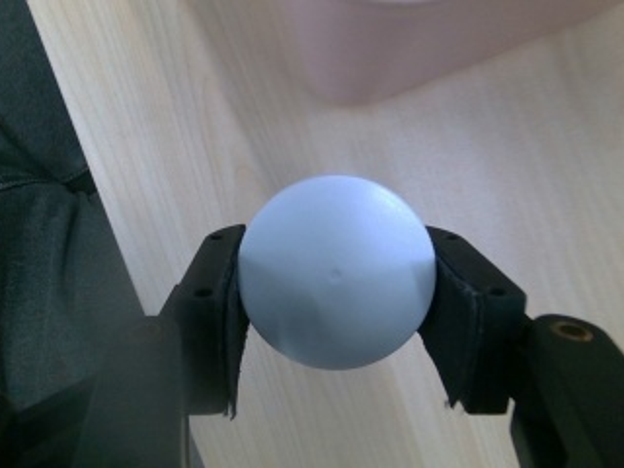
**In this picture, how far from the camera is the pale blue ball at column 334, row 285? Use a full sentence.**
The camera is separated from the pale blue ball at column 334, row 285 by 84 mm.

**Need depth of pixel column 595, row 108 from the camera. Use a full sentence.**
The distance from the camera to pixel column 595, row 108 is 195 mm.

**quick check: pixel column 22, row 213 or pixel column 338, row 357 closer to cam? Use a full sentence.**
Of pixel column 22, row 213 and pixel column 338, row 357, the lower depth value goes to pixel column 338, row 357.

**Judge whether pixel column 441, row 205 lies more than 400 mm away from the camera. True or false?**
false

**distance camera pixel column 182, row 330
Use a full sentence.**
In camera coordinates, pixel column 182, row 330 has a depth of 72 mm.

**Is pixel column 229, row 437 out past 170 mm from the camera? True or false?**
true

